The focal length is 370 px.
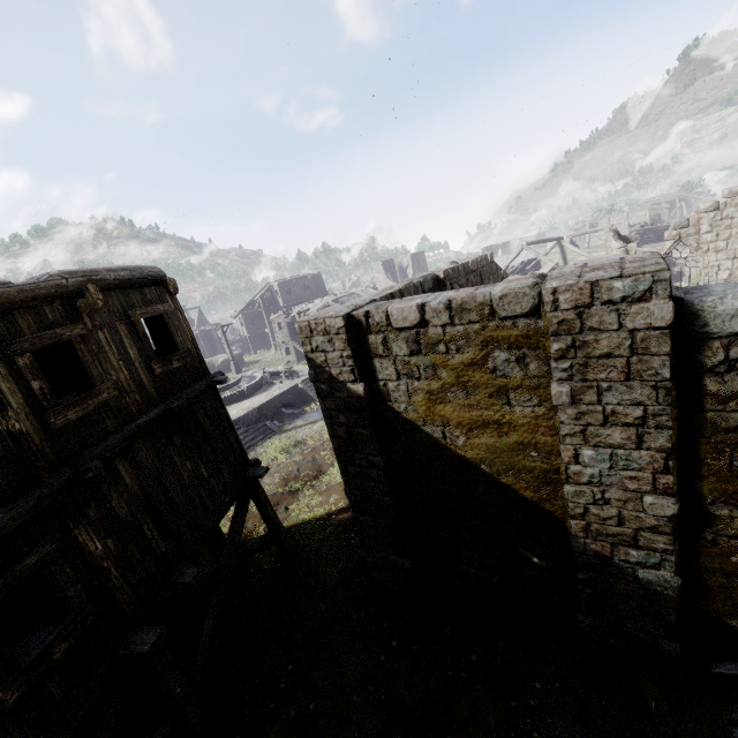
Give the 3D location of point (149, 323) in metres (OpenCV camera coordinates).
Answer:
(-5.45, -1.13, 9.15)

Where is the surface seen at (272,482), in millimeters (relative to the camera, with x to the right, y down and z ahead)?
(-4534, 5348, 17375)

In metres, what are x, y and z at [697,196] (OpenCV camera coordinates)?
(64.79, -34.05, 72.88)

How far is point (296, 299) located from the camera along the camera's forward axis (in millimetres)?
48062

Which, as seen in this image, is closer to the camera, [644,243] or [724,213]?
[724,213]

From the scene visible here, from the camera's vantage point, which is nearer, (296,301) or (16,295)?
(16,295)

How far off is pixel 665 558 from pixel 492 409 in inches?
121

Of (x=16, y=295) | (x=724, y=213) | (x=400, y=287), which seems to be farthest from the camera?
(x=724, y=213)

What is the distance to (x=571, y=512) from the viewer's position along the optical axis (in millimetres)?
5734

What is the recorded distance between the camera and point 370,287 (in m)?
43.6

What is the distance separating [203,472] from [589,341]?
27.2 ft

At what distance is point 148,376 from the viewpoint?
775 centimetres

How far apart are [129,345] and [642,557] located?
9.65 m

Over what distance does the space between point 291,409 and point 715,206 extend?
26.0 metres

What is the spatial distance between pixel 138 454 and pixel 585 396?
304 inches

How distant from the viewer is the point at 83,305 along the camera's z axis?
6527 millimetres

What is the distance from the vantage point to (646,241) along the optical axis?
44031 mm

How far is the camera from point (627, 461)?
5027 mm

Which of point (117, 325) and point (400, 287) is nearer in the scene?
point (117, 325)

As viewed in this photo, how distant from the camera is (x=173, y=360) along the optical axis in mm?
8438

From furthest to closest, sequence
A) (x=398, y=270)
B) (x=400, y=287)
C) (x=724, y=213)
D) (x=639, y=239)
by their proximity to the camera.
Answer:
(x=398, y=270), (x=639, y=239), (x=724, y=213), (x=400, y=287)

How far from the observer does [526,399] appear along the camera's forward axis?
5793 mm

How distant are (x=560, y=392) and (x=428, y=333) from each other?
7.27 feet
